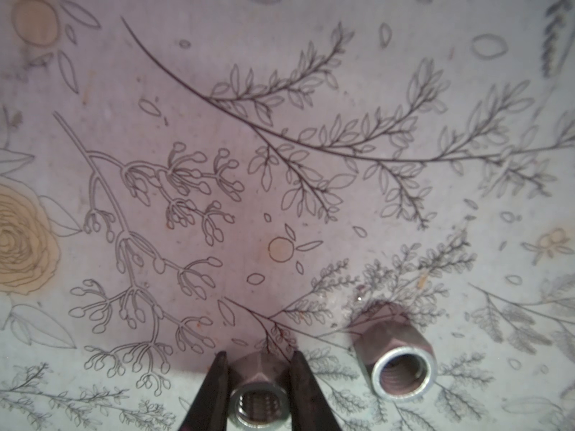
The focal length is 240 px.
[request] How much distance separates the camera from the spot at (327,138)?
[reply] The spot at (327,138) sits about 79 mm away.
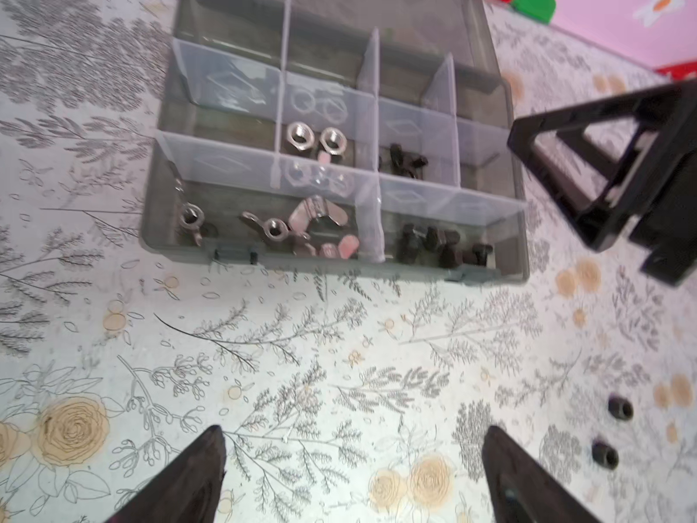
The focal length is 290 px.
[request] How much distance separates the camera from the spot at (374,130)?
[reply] The spot at (374,130) sits about 231 mm away.
